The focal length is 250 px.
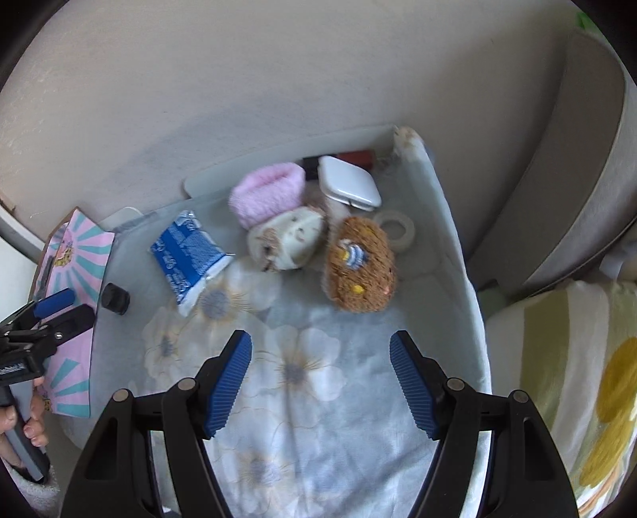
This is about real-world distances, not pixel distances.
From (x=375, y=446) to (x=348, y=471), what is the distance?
0.029m

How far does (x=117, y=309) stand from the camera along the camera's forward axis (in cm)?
22.1

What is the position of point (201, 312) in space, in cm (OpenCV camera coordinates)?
(-10.9, 4.3, 21.0)

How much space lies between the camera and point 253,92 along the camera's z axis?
17.6cm

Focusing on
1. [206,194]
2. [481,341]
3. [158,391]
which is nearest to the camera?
[481,341]

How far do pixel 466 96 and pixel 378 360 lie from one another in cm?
25.1

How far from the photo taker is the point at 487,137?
0.197m

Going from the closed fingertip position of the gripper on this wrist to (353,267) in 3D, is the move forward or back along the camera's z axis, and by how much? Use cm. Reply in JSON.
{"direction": "forward", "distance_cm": 3.2}

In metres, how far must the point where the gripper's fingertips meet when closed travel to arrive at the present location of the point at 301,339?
0.056

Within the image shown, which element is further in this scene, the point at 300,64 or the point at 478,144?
the point at 478,144

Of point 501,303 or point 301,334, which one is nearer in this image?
point 301,334

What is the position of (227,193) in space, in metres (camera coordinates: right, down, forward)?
(-0.106, -0.088, 0.267)

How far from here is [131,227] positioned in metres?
0.294

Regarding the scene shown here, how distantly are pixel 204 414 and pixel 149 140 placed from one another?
0.280 metres

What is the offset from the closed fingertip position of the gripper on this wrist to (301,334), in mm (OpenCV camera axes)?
(-13, 16, 53)

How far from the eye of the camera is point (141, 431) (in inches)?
2.04

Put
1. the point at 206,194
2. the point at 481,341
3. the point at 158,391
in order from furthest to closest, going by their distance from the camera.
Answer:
the point at 206,194
the point at 158,391
the point at 481,341

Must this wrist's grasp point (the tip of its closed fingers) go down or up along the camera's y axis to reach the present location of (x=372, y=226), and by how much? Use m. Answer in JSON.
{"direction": "up", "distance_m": 0.066}

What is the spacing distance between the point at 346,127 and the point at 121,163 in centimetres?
28.0

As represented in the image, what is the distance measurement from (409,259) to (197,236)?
0.673 feet

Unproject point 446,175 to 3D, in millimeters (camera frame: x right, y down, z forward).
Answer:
(163, -115, 264)

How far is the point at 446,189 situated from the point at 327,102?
0.199 m

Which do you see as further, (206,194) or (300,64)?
(206,194)

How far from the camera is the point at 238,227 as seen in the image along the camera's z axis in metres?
0.241

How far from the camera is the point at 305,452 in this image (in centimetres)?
14.2

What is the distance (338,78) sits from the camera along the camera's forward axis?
0.165 metres

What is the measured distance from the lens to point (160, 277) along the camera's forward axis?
23.9 centimetres
